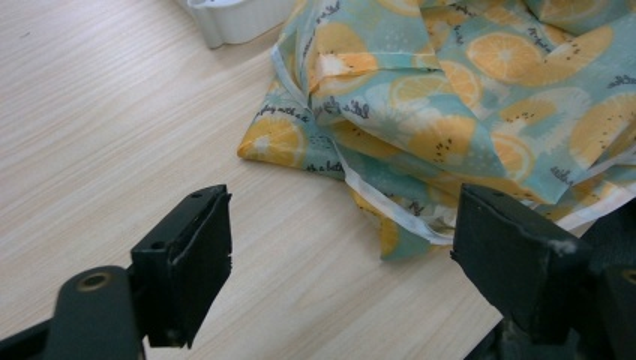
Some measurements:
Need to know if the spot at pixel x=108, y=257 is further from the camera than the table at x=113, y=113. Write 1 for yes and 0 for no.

0

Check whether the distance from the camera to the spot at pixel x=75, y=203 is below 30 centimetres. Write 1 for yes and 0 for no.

1

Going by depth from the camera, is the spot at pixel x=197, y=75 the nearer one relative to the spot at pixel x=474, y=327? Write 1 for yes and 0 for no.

0

